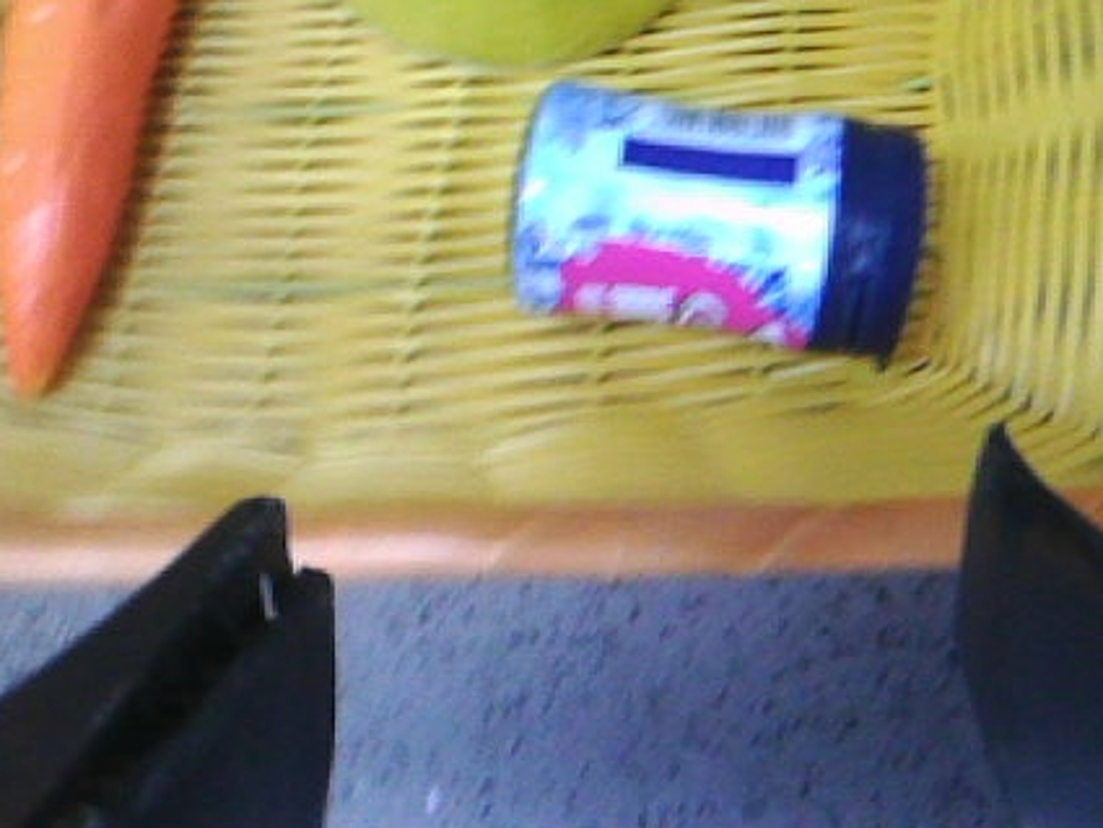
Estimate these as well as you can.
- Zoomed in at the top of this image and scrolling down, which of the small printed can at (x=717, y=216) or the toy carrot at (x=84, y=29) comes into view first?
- The toy carrot.
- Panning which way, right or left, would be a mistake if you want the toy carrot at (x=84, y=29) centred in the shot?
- Right.
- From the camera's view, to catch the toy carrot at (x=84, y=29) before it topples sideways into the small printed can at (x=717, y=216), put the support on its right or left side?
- Right.
